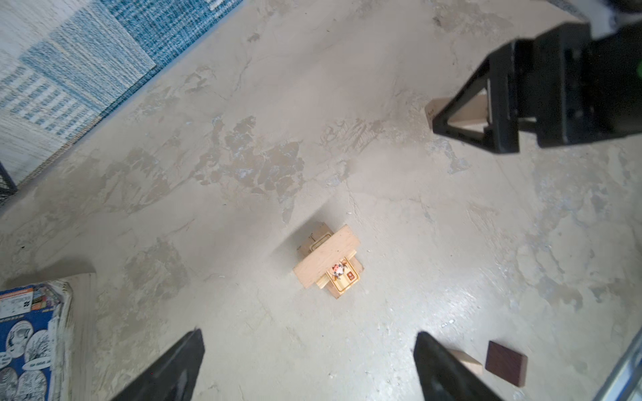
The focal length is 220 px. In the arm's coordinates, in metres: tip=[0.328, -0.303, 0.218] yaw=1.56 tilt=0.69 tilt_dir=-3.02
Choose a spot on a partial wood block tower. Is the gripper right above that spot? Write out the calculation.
Partial wood block tower: pixel (328, 260)
Going straight down, the gripper lands at: (322, 277)
Error right in the picture ≈ 0.007 m
Error up in the picture ≈ 0.017 m
Picture right, in the arm's axes = (cos(yaw), sin(yaw)) = (cos(1.56), sin(1.56)) = (0.011, 1.000)
Picture up, in the arm's axes = (-sin(yaw), cos(yaw)) = (-1.000, 0.011)
Move = error right · picture right + error up · picture up = 0.007 · (0.011, 1.000) + 0.017 · (-1.000, 0.011) = (-0.017, 0.007) m
Target = tip + move = (0.328, -0.303) + (-0.017, 0.007) = (0.311, -0.296) m
Distance to move = √((-0.017)² + 0.007²) = 0.018 m
Lined up (within 0.02 m)? 0.018 < 0.02, so yes
